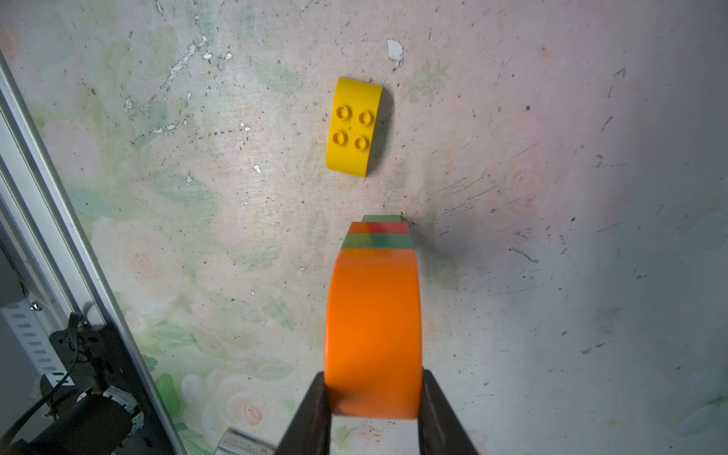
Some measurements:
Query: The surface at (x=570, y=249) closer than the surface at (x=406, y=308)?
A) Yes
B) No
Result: B
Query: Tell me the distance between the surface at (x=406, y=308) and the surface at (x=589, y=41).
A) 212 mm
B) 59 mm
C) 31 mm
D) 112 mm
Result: A
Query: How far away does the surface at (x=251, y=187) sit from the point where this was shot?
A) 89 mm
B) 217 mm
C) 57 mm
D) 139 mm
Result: B
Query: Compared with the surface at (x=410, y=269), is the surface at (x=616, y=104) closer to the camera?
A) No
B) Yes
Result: A
